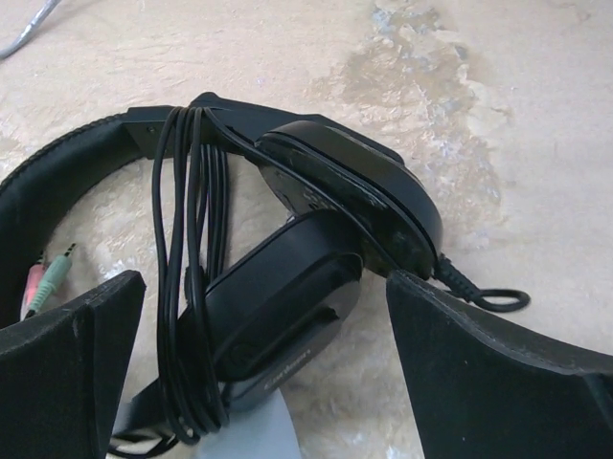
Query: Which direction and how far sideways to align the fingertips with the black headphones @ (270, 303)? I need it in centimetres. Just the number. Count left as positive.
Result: -0.2
